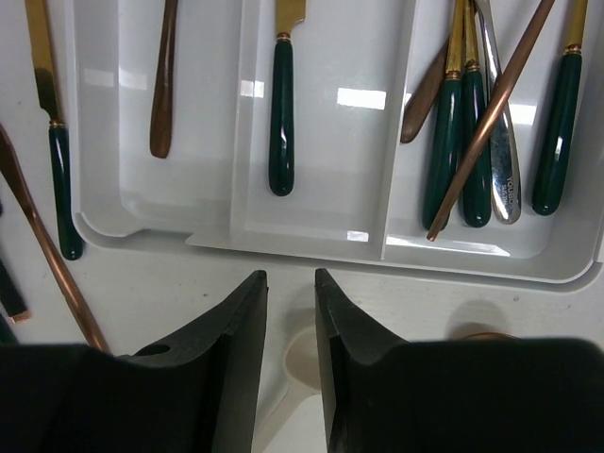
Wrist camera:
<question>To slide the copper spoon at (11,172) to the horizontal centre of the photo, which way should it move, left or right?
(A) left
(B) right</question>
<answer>B</answer>
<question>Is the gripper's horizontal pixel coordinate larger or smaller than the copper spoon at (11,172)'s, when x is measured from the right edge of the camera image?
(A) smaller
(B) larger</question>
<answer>A</answer>
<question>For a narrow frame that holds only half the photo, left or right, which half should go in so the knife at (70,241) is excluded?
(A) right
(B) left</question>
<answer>A</answer>
